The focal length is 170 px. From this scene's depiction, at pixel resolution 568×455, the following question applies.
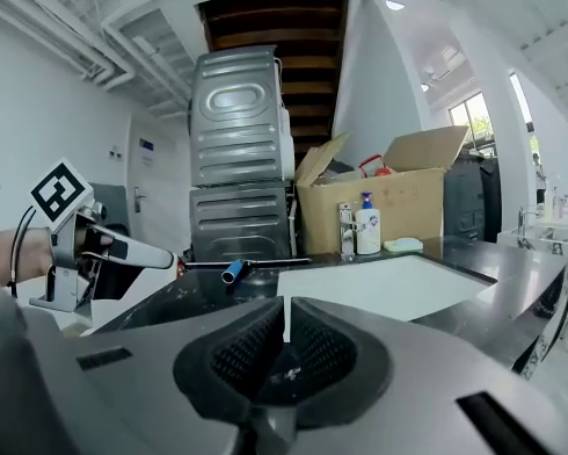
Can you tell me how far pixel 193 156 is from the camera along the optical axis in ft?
2.725

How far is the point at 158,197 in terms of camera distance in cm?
246.2

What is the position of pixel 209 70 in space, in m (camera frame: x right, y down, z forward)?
(-0.453, -0.923, 0.758)

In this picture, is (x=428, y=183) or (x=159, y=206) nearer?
(x=428, y=183)

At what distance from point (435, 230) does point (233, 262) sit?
2.607 ft

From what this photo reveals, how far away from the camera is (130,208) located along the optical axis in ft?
6.138

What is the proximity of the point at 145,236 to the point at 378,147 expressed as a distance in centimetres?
304.0

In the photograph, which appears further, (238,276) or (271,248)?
(271,248)

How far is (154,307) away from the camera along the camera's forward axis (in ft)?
0.963

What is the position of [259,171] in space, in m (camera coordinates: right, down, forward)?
(-0.127, -0.284, 0.852)

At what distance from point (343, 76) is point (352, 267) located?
2.108 m

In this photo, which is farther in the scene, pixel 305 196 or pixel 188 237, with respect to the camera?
pixel 188 237

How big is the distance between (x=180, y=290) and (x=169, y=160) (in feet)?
10.704

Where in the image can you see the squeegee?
(233, 273)

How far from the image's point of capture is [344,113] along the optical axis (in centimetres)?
183.2

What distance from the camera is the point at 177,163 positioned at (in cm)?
298.9

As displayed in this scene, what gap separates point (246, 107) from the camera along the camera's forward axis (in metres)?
0.803

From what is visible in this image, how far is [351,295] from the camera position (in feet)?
1.086
